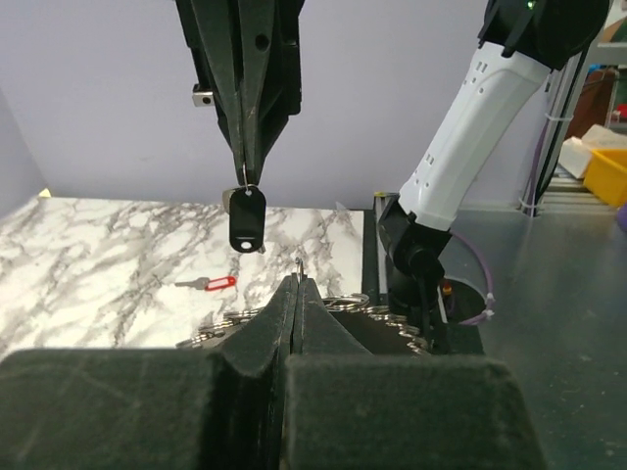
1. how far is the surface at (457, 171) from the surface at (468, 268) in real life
That's roughly 24.8 cm.
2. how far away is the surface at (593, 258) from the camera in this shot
Somewhere near 62.4 cm.
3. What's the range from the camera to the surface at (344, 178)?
79.0 cm or so.
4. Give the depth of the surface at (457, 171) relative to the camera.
Close to 41.3 cm.
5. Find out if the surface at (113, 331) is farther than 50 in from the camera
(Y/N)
N
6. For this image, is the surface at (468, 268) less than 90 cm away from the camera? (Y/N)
Y
